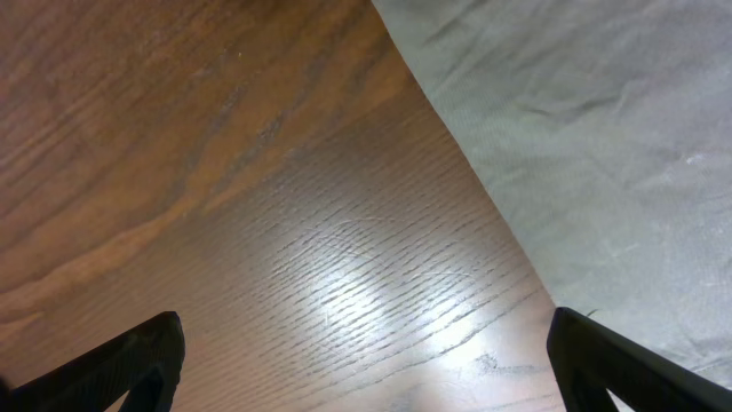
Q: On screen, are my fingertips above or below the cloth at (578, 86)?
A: below
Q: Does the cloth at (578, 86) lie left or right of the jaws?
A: right
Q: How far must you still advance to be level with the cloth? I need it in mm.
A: 130
